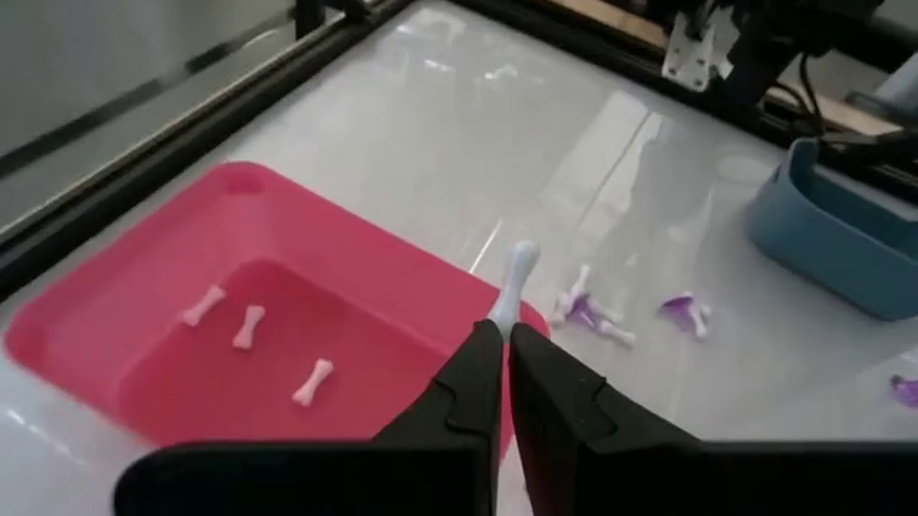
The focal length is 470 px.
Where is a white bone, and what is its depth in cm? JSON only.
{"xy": [195, 313], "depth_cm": 24.4}
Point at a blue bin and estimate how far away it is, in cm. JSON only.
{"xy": [821, 228], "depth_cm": 33.9}
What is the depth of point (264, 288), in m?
0.266
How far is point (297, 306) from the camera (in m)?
0.264
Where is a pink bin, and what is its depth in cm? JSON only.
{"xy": [375, 308], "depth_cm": 26.9}
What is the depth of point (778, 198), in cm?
35.7
